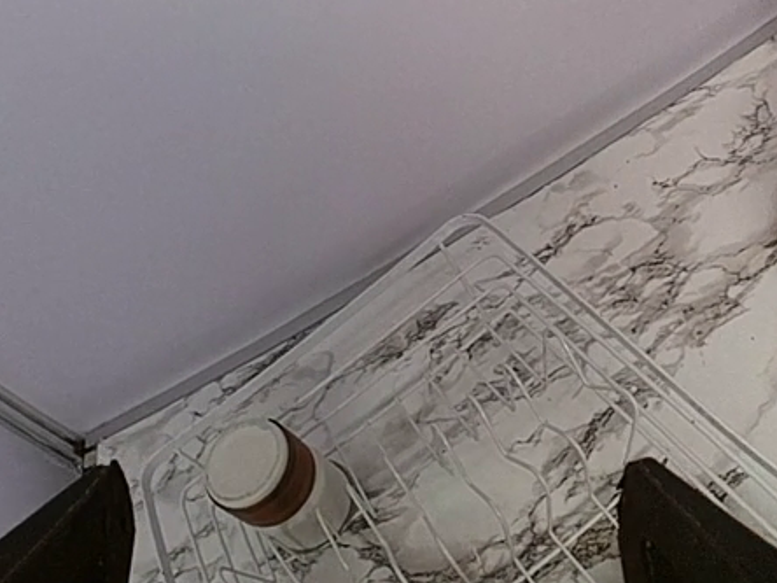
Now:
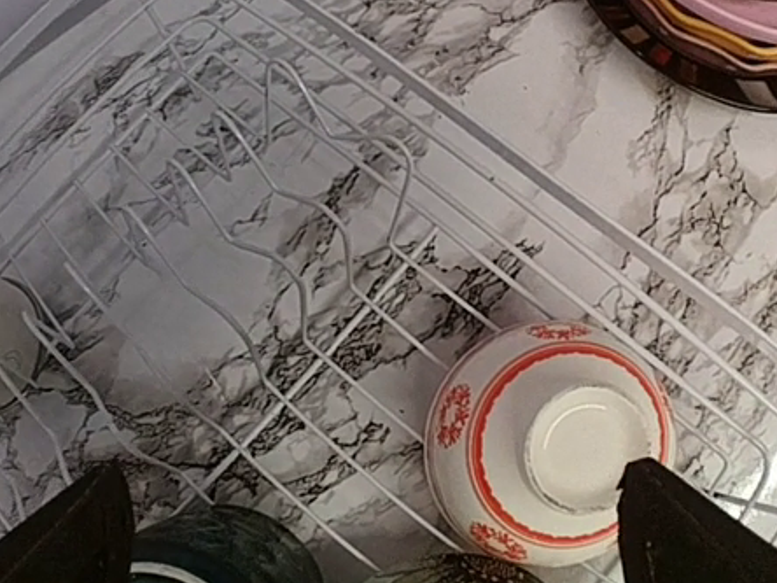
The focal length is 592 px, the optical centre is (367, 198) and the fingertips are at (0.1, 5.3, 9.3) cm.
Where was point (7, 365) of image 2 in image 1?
[325, 520]
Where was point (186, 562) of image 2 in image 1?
out of view
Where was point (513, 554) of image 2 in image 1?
out of view
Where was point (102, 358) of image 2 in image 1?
[395, 529]
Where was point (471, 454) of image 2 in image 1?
out of view
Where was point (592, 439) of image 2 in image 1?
out of view
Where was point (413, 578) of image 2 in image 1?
out of view
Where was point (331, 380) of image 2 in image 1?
[567, 567]
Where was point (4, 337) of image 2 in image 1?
[325, 501]
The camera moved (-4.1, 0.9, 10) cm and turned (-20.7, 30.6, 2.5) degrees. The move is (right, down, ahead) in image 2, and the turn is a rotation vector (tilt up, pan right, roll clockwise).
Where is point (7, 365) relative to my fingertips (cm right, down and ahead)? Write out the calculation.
Same point in image 1: (325, 520)
Lens distortion: too large to triangulate
Depth ≈ 24.3 cm
Right of the camera ≈ -17.5 cm
Down from the camera ≈ 8.1 cm
From the fingertips = (right, down, depth) - fingertips = (-17.5, 8.1, 24.3) - (0.1, 5.3, 9.3) = (-17.6, 2.8, 15.0) cm
Between the fingers? no
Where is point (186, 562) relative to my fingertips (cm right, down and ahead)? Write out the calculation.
Same point in image 1: out of view, so can't triangulate
Depth ≈ 16.0 cm
Right of the camera ≈ -5.9 cm
Down from the camera ≈ 11.8 cm
From the fingertips = (right, down, depth) - fingertips = (-5.9, 11.8, 16.0) - (0.1, 5.3, 9.3) = (-6.0, 6.5, 6.7) cm
Between the fingers? no
